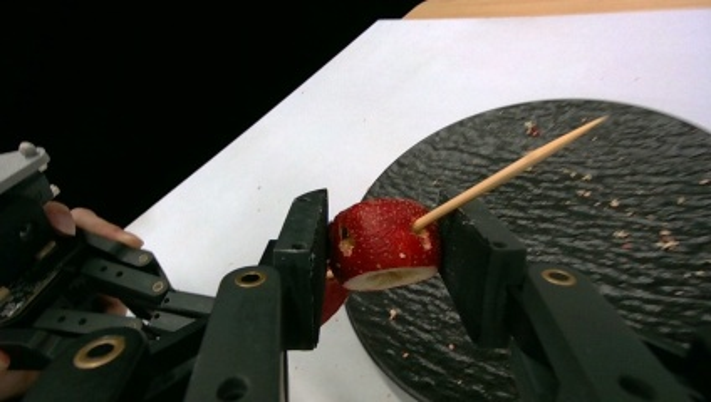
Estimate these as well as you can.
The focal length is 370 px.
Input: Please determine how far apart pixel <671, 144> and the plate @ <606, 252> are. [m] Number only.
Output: 0.070
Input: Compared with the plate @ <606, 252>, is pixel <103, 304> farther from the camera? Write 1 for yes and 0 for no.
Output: 1
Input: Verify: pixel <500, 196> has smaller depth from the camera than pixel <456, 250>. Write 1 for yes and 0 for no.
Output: 0
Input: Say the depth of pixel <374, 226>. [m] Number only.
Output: 0.093
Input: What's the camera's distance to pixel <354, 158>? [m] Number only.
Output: 0.350
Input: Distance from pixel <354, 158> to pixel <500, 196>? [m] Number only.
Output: 0.157
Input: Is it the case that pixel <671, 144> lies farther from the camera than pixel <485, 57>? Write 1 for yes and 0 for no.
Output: 0
